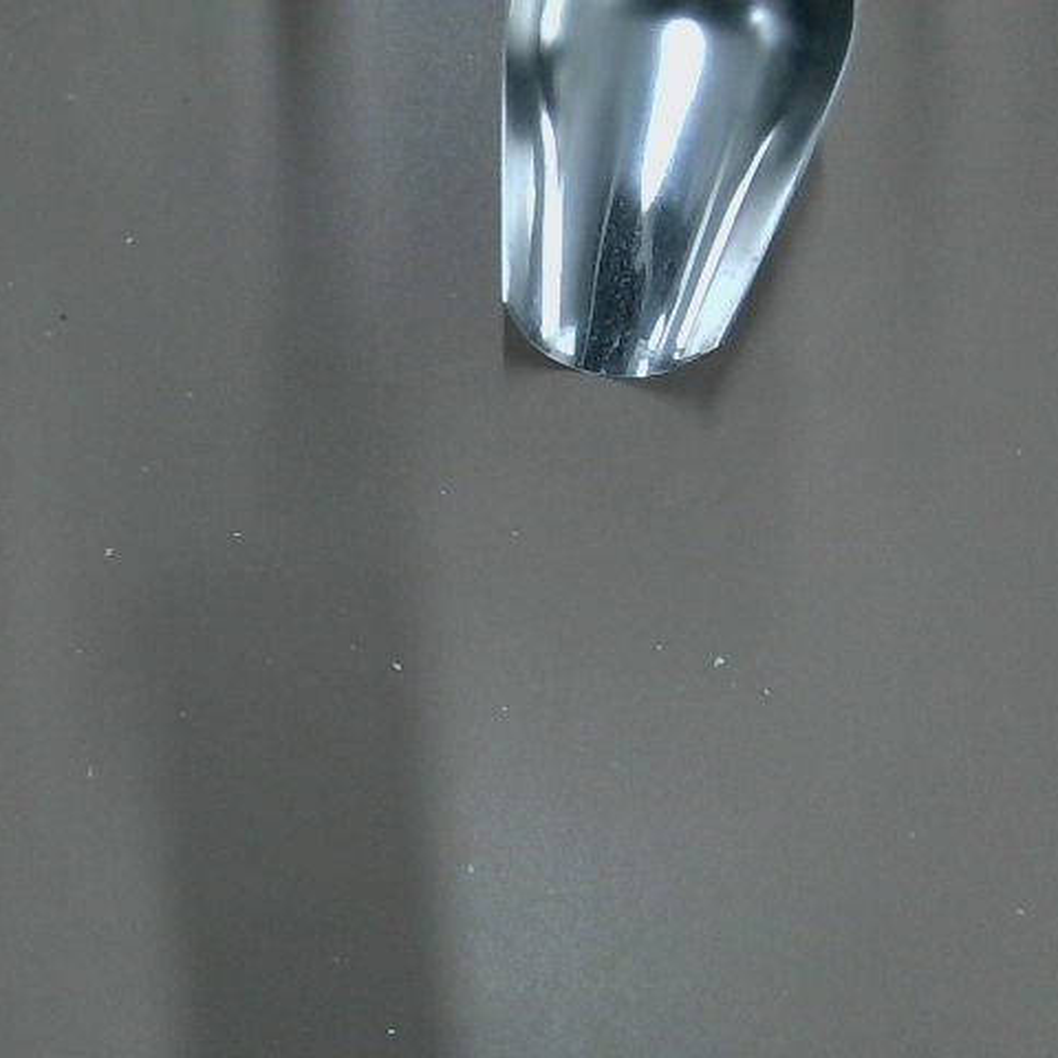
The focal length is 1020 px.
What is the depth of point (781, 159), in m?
0.296
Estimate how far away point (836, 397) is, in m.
0.320
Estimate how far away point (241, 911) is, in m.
0.336
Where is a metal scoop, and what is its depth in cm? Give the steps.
Position in the image: (660, 177)
Edges: (501, 189), (796, 189)
Size in pixels = 796 − 501 = 295 px
Actual size ≈ 8.6 cm
Depth = focal length × actual size ÷ size in pixels = 1020 × 8.6 ÷ 295 = 29.7 cm
